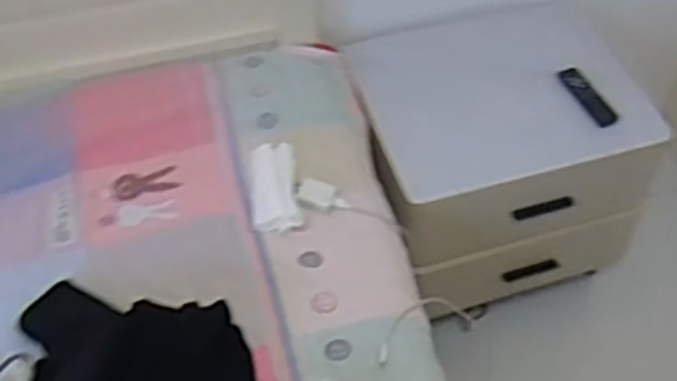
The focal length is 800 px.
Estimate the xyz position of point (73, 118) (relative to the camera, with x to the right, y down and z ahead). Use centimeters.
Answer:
(-43.3, -11.8, 135.2)

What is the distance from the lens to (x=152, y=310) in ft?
3.411

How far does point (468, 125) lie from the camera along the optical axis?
1.502m

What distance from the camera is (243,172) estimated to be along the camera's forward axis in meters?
1.280

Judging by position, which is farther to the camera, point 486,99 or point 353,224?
point 486,99

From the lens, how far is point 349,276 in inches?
45.43

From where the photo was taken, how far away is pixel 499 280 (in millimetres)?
1605

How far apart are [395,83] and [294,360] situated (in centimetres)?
64.3

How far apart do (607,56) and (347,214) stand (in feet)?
2.213

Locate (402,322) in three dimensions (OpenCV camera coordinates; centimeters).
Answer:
(8.8, 18.2, 110.4)

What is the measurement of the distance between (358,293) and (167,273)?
27.0 cm

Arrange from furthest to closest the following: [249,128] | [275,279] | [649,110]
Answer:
[649,110] → [249,128] → [275,279]

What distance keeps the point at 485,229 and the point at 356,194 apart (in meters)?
0.309

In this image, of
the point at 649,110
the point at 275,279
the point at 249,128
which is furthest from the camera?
the point at 649,110

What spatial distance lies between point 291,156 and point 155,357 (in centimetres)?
40.3

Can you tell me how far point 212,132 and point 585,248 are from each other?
780 millimetres

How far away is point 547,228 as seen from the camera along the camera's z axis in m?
1.511

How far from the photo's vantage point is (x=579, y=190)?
1.449m

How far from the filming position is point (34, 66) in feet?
4.586

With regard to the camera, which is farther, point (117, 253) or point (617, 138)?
point (617, 138)

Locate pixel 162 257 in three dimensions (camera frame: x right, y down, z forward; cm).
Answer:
(-25.1, 9.6, 116.9)

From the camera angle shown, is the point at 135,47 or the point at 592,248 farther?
the point at 592,248

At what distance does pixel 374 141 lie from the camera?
54.93 inches
